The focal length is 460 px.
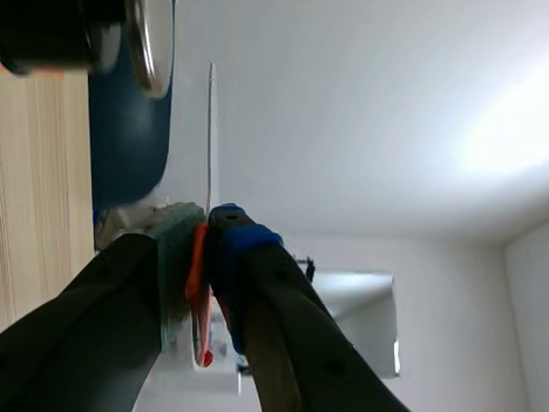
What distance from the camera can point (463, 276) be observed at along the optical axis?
2.65 metres

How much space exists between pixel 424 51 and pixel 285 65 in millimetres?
388

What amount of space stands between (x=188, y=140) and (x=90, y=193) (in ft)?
3.89

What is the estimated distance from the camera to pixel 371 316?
2.65m

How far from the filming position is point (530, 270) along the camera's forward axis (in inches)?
97.54

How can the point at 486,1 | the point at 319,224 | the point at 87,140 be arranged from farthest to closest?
the point at 319,224 > the point at 486,1 > the point at 87,140

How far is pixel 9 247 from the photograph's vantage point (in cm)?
33.9

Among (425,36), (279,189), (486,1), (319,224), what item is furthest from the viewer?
(319,224)

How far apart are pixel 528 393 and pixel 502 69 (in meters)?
1.87

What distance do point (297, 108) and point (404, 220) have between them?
114.2cm

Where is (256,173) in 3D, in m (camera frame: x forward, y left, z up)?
(1.951, 0.079, 0.139)

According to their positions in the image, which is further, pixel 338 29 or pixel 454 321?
pixel 454 321

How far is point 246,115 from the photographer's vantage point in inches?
61.62

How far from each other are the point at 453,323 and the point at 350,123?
4.962 feet

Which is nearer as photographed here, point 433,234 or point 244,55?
point 244,55

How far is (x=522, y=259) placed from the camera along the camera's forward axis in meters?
2.54

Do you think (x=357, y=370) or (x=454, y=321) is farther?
(x=454, y=321)

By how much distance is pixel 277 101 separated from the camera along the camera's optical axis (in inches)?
59.05

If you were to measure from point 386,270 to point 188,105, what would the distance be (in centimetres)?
162.8

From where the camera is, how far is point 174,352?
2.27 metres

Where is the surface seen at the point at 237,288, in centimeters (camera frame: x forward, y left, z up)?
(10.4, 0.8, -1.9)

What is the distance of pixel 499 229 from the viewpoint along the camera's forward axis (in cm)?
252.2

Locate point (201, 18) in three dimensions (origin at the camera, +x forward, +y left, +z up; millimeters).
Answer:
(1173, 190, 485)
